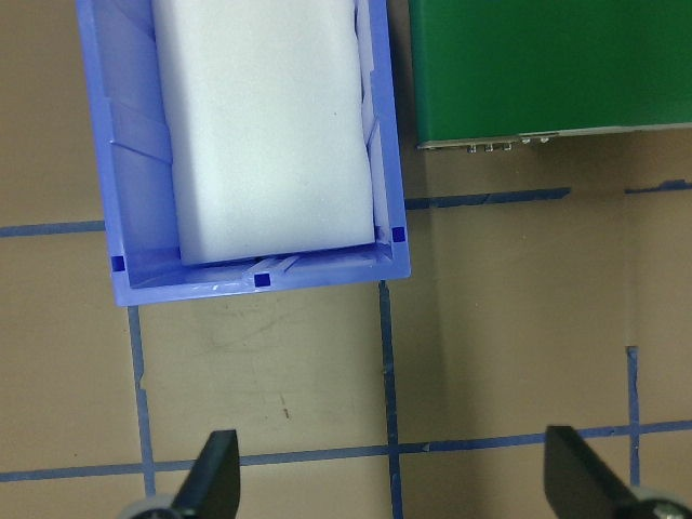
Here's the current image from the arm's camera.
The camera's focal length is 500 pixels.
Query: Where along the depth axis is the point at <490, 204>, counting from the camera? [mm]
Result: 471 mm
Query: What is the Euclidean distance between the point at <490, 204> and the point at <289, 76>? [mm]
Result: 216 mm
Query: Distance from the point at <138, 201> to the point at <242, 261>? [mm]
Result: 107 mm
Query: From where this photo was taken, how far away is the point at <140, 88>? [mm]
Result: 387 mm
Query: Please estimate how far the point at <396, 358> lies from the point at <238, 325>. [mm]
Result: 155 mm
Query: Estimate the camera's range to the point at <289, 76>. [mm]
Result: 427 mm
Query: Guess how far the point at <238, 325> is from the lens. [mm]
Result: 479 mm
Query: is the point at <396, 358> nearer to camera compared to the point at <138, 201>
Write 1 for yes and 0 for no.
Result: 0
